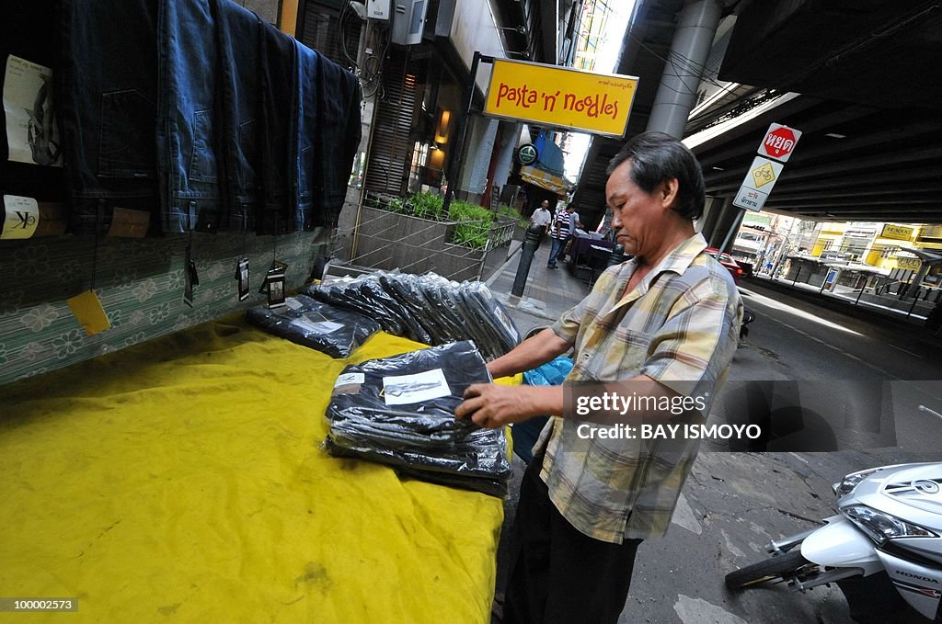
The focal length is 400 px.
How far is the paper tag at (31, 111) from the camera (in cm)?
140.0
